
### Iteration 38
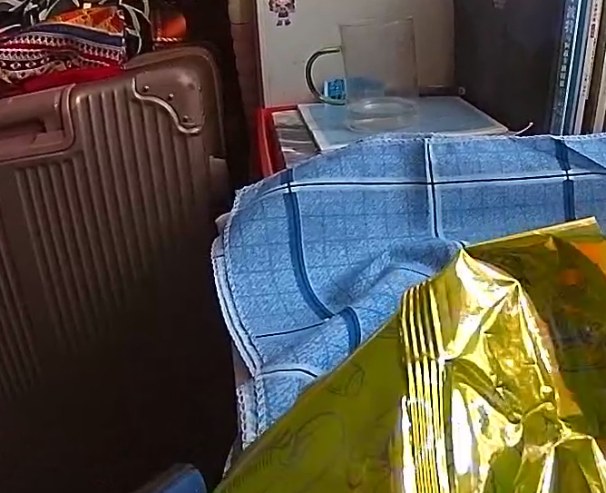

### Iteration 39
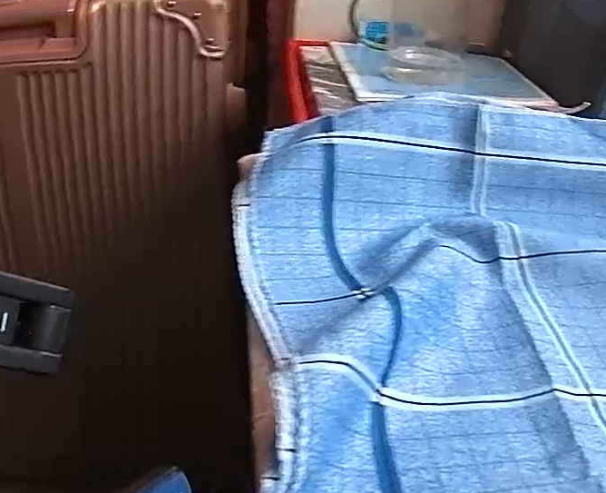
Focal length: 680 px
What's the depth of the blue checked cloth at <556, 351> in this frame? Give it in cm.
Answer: roughly 32.0 centimetres
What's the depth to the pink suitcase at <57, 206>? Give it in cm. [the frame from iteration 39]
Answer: roughly 73.4 centimetres
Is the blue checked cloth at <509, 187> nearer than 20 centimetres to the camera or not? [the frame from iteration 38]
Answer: no
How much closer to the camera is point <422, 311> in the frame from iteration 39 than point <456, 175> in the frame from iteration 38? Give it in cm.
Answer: 15.4 centimetres
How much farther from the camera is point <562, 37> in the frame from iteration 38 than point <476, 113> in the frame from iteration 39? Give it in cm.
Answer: 10.9 centimetres
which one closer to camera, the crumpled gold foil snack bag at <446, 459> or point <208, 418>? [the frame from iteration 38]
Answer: the crumpled gold foil snack bag at <446, 459>
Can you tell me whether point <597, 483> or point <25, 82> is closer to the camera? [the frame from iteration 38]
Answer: point <597, 483>
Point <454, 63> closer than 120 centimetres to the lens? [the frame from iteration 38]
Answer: yes
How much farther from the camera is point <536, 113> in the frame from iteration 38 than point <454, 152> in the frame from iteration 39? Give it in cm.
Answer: 15.2 centimetres
